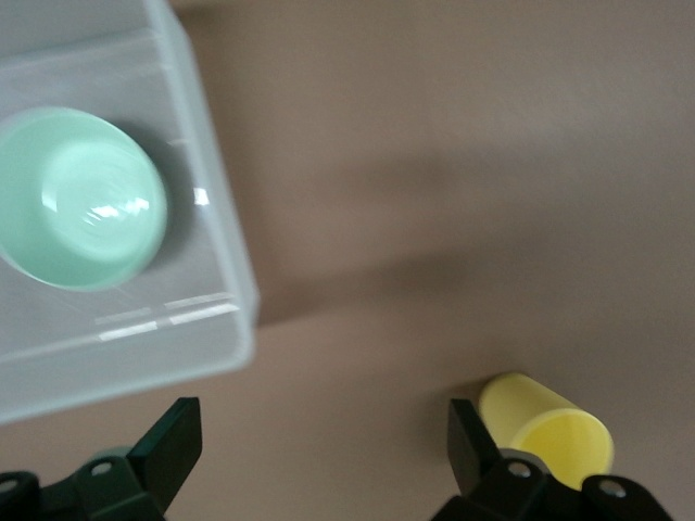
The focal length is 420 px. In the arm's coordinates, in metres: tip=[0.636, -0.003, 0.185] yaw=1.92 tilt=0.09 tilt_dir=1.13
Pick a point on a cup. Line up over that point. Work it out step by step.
Cup: at (527, 418)
Where the gripper would land: (323, 305)
Gap right in the image ≈ 0.145 m
Gap up in the image ≈ -0.073 m
Image right, in the arm's axes = (cos(yaw), sin(yaw)) = (cos(1.92), sin(1.92)) = (-0.342, 0.940)
Image up, in the arm's axes = (-sin(yaw), cos(yaw)) = (-0.940, -0.342)
Move = gap right · image right + gap up · image up = 0.145 · (-0.342, 0.940) + (-0.073) · (-0.940, -0.342) = (0.019, 0.161) m
Target = tip + move = (0.636, -0.003) + (0.019, 0.161) = (0.655, 0.158) m
Distance to move = √(0.019² + 0.161²) = 0.162 m
Already lined up (within 0.02 m)? 0.162 ≥ 0.02, so no
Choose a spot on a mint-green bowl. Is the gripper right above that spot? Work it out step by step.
Mint-green bowl: at (83, 198)
Where the gripper would land: (323, 305)
Gap right in the image ≈ -0.184 m
Gap up in the image ≈ 0.091 m
Image right, in the arm's axes = (cos(yaw), sin(yaw)) = (cos(1.92), sin(1.92)) = (-0.342, 0.940)
Image up, in the arm's axes = (-sin(yaw), cos(yaw)) = (-0.940, -0.342)
Move = gap right · image right + gap up · image up = -0.184 · (-0.342, 0.940) + 0.091 · (-0.940, -0.342) = (-0.023, -0.204) m
Target = tip + move = (0.636, -0.003) + (-0.023, -0.204) = (0.613, -0.207) m
Distance to move = √((-0.023)² + (-0.204)²) = 0.205 m
Lined up (within 0.02 m)? 0.205 ≥ 0.02, so no
